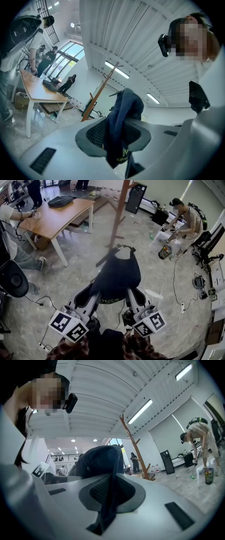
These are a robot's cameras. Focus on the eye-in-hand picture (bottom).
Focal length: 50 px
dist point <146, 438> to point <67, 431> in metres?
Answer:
4.22 m.
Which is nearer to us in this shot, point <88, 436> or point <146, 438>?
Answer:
Point <88, 436>.
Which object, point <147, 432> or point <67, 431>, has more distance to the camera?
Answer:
Point <147, 432>.
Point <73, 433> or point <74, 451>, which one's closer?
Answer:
Point <73, 433>.
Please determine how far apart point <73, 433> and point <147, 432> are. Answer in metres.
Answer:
4.04 m.
